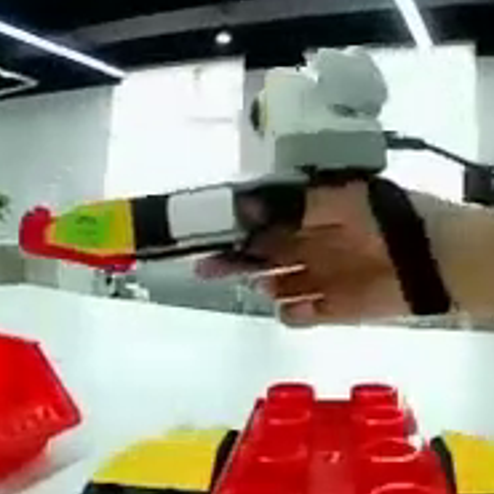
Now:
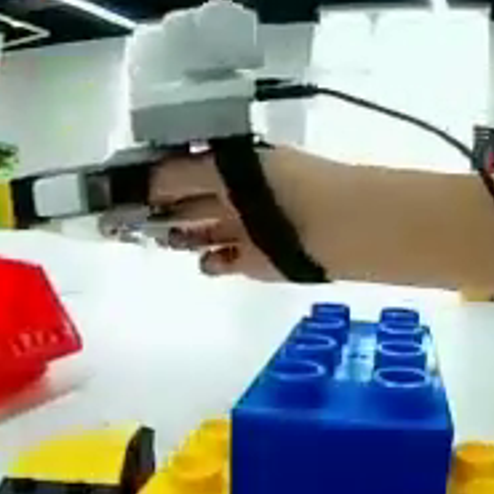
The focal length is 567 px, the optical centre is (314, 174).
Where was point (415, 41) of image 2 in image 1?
[402, 80]
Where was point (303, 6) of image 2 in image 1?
[289, 50]
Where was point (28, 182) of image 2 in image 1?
moved
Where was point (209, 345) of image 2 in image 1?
[206, 412]
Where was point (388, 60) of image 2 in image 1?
hidden
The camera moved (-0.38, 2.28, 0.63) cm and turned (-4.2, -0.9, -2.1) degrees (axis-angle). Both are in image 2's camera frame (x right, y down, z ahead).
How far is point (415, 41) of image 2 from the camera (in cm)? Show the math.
In image 1: (402, 80)
Lens distortion: small
Corrected for the turn = (402, 80) rotated by (4.2, 0.9, 2.1) degrees = (417, 40)
Parallax in x = 417 − 415 = 2 px, too small to triangulate
Estimated depth ≈ 453.2 cm
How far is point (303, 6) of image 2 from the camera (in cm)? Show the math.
In image 1: (289, 50)
Lens distortion: small
Corrected for the turn = (289, 50) rotated by (4.2, 0.9, 2.1) degrees = (303, 5)
Parallax in y = 5 − 6 = -1 px, too small to triangulate
Estimated depth ≈ 483.8 cm
